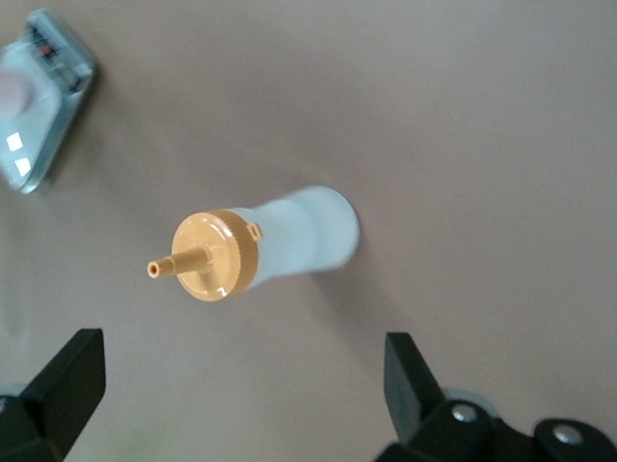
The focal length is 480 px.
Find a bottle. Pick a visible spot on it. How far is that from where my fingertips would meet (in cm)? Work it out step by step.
Where the fingertips would meet: at (248, 341), depth ≈ 16.4 cm
Bottle: at (229, 251), depth ≈ 26.9 cm
Ahead = object depth − fingertip depth = 26.9 − 16.4 = 10.5 cm
Right of the fingertips ≈ -1.8 cm
Down from the fingertips ≈ -1.3 cm
Total distance = √(ahead² + right² + down²) = √(10.5² + (-1.8)² + (-1.3)²) = 10.7 cm
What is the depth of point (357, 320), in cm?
39.9
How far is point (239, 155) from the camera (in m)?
0.466
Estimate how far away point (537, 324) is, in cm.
32.8
